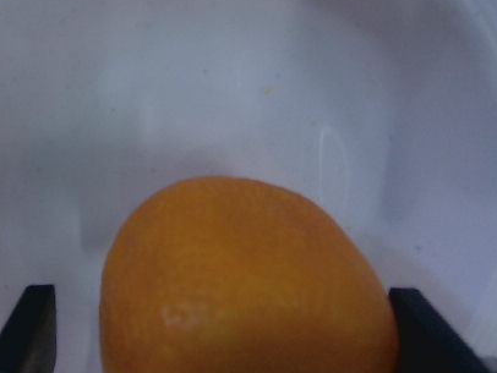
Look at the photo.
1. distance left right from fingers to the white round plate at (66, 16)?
3.7 cm to the left
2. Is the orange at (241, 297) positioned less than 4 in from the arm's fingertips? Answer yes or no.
yes
